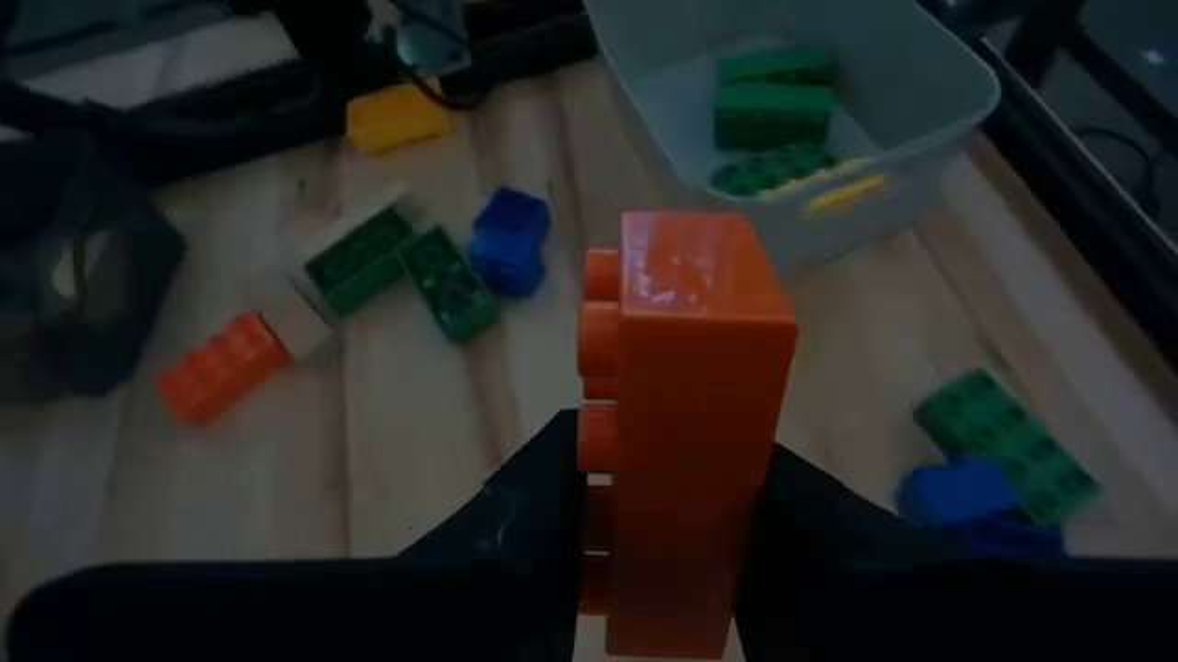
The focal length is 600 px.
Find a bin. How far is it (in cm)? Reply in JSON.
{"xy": [958, 83], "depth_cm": 27.0}
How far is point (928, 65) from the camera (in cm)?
28.5
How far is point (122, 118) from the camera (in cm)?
39.2
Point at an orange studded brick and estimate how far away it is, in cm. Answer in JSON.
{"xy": [696, 350], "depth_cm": 6.7}
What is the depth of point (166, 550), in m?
0.300
